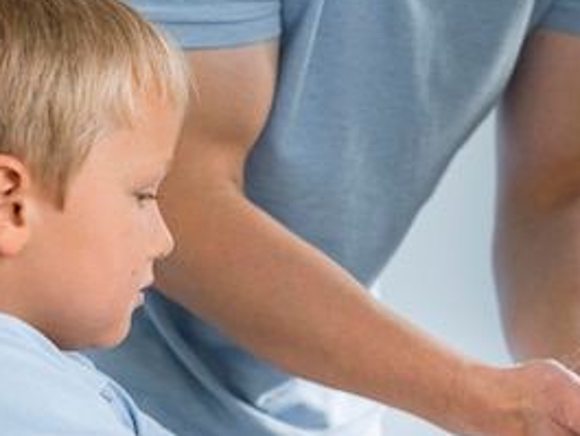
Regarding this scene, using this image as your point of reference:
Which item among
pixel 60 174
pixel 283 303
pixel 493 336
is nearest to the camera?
pixel 60 174

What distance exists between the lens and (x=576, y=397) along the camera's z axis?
40.6 inches

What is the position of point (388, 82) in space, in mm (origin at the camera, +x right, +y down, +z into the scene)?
(84, -115, 1374)

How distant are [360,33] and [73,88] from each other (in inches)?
18.4

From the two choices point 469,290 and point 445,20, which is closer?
point 445,20

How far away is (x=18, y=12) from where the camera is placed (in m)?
0.94

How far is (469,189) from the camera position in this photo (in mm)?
2879

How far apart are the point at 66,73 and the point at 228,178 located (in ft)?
1.11

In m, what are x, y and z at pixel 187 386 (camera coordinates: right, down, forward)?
(-0.09, 0.14, 1.38)

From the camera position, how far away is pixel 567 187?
60.4 inches

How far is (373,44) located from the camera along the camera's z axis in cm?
136

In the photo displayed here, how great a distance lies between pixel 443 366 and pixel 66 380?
13.2 inches

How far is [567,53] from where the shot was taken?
1499 mm

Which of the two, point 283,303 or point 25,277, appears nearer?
point 25,277

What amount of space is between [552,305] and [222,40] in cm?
40

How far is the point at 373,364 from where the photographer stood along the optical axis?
1.16m

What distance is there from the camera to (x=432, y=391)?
1.13 metres

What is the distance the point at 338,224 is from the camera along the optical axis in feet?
4.65

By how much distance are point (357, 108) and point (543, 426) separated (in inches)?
15.8

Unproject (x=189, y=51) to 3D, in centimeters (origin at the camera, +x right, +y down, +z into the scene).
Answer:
(-8, -13, 124)

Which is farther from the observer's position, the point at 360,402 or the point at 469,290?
the point at 469,290

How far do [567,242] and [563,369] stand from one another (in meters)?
0.43

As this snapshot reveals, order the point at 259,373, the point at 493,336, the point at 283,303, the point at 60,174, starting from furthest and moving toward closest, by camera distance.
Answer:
the point at 493,336, the point at 259,373, the point at 283,303, the point at 60,174
